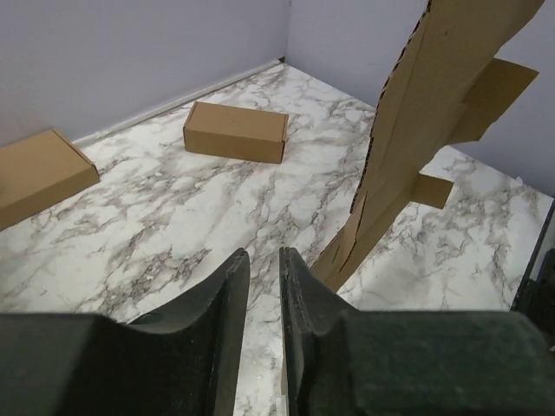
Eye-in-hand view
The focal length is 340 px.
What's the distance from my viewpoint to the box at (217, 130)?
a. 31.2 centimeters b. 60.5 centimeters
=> b. 60.5 centimeters
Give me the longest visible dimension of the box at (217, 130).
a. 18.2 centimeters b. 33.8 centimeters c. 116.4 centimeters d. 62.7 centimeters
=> a. 18.2 centimeters
